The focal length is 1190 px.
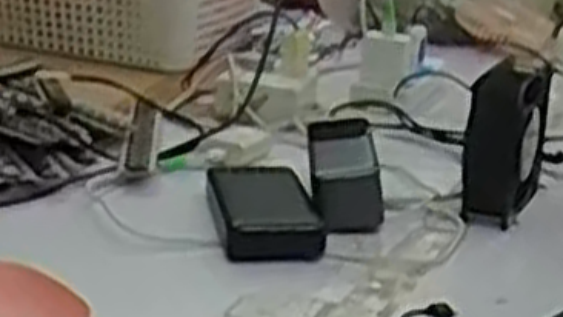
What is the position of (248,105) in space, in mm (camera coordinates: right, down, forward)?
(-33, -54, 1217)

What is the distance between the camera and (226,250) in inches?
34.79

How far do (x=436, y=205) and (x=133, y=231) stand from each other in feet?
0.87

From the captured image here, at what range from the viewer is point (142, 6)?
1425 millimetres

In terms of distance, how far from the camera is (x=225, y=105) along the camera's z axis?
49.08 inches

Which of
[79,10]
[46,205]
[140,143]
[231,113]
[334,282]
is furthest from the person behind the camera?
[79,10]

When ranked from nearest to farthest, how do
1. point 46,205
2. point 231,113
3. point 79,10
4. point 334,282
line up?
point 334,282
point 46,205
point 231,113
point 79,10

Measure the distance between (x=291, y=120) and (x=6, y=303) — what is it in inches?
21.15

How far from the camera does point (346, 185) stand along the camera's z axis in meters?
0.95

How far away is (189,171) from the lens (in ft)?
3.48

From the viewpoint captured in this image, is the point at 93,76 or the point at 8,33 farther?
the point at 8,33

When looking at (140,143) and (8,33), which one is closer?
(140,143)

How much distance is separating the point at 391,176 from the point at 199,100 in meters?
0.30

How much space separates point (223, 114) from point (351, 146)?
0.25 metres

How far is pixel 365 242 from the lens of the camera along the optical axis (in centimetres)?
93.5

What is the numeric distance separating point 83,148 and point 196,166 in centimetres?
10.3

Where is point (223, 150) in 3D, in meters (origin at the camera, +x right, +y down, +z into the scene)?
(-0.053, -0.008, 1.109)

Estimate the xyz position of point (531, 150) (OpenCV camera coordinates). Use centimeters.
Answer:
(22.2, -0.8, 104.6)

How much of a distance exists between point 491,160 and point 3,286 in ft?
1.38

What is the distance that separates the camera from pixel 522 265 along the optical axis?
0.88 metres

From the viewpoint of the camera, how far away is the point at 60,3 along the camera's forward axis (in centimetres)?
145.1

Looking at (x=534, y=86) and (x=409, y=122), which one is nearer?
(x=534, y=86)

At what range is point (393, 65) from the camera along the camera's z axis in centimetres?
135.1
